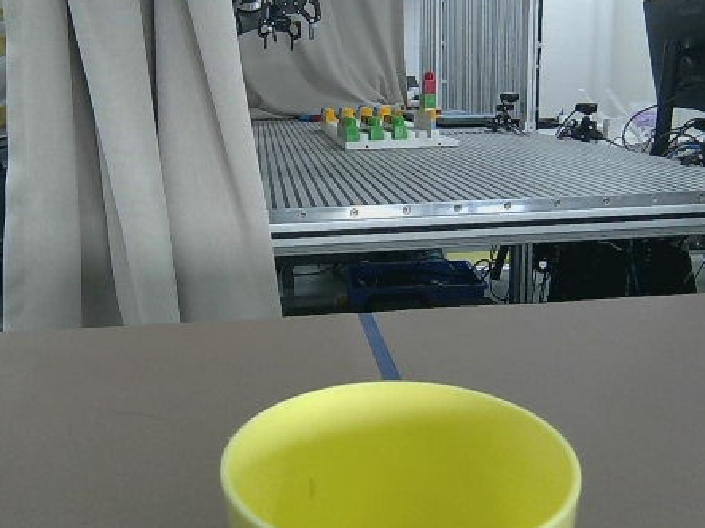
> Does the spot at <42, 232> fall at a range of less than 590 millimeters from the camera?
no
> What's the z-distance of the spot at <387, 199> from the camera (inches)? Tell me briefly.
The distance from the camera to the spot at <387, 199> is 45.0 inches.
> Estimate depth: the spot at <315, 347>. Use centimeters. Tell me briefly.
The camera is separated from the spot at <315, 347> by 46.8 centimeters.
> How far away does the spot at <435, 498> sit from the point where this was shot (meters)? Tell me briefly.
The range from the camera to the spot at <435, 498> is 0.204 meters.
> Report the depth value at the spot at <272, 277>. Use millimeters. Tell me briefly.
The spot at <272, 277> sits 1031 millimeters from the camera.
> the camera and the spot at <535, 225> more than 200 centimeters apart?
no
